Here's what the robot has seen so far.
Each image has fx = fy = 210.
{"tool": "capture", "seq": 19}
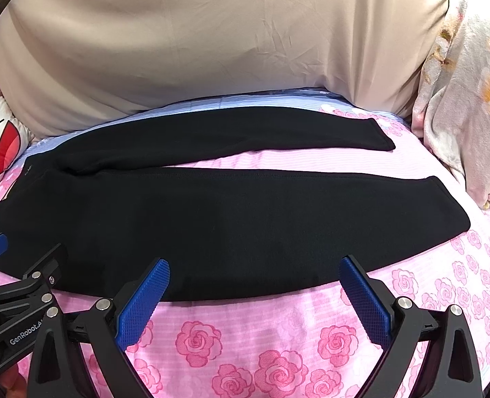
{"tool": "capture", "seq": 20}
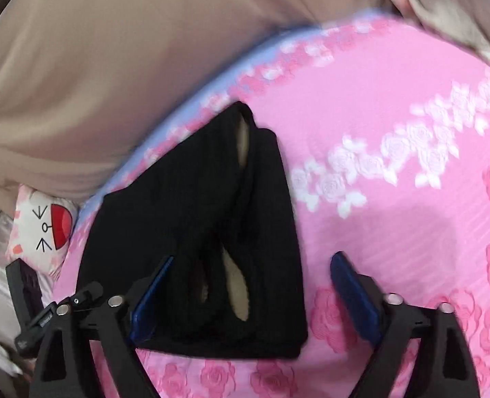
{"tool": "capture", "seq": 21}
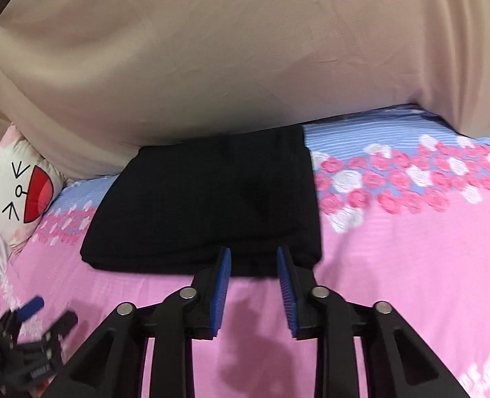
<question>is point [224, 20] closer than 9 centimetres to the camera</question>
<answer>no</answer>
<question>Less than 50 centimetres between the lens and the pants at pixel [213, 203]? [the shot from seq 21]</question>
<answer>yes</answer>
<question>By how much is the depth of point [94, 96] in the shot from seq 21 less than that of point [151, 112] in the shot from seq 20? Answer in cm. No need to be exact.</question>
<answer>21 centimetres</answer>
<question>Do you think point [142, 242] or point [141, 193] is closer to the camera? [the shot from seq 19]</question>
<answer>point [142, 242]</answer>
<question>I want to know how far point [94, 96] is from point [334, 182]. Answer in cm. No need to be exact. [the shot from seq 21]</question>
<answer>roughly 36 centimetres</answer>
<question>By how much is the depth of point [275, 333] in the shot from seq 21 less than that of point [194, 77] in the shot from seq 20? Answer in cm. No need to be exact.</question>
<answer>25 centimetres</answer>
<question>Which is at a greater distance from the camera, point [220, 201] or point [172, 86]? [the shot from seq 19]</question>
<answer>point [172, 86]</answer>
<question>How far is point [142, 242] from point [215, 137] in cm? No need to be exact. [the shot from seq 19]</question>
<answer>roughly 20 centimetres</answer>
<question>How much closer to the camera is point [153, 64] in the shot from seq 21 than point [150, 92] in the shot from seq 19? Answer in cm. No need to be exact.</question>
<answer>21 centimetres</answer>
